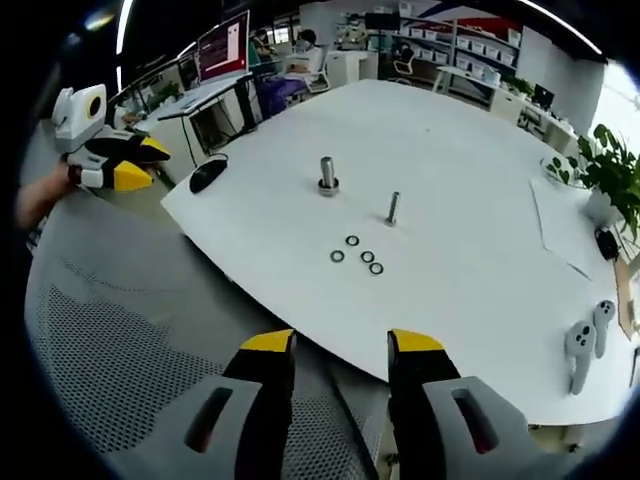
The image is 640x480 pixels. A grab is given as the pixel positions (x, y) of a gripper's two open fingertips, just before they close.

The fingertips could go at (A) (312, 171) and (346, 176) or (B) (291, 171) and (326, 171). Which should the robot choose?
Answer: A

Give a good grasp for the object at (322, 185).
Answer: [[308, 177], [347, 172]]

